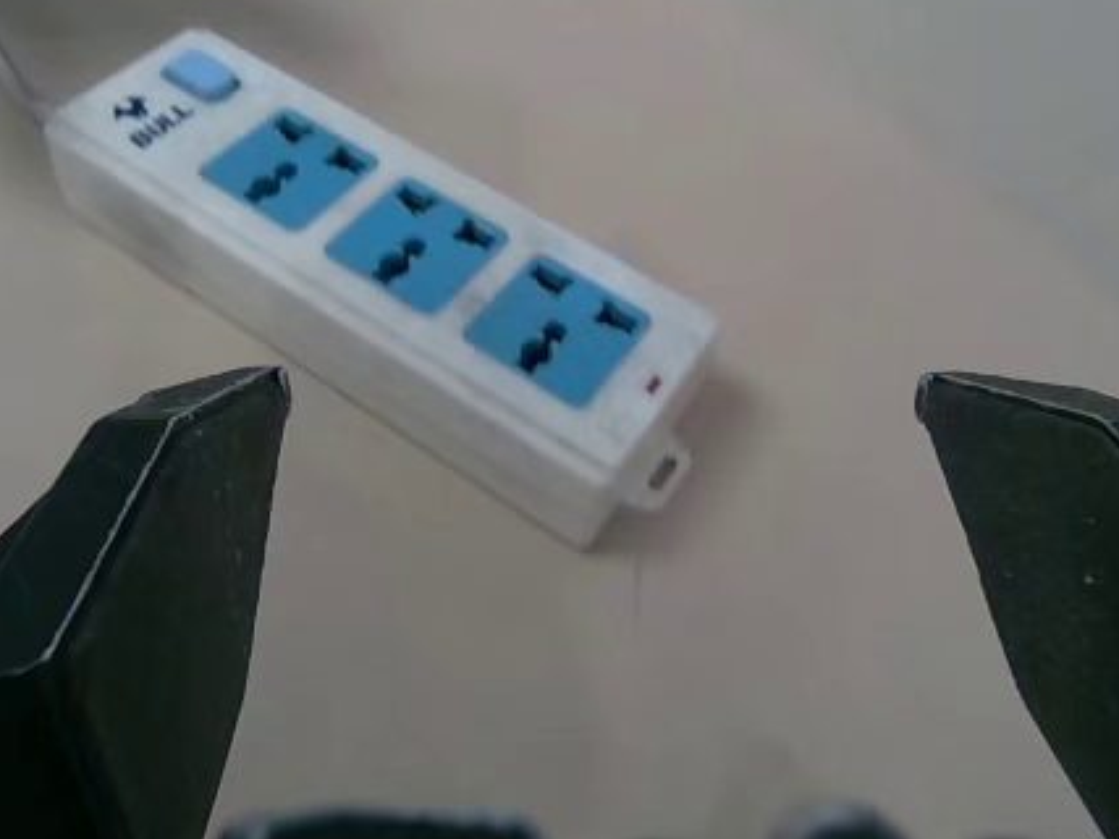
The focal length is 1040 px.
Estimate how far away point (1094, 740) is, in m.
0.075
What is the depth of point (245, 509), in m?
0.091
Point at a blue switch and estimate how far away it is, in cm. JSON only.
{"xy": [197, 72], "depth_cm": 27.4}
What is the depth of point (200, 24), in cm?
33.1
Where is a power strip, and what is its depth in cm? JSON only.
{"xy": [504, 342], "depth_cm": 23.4}
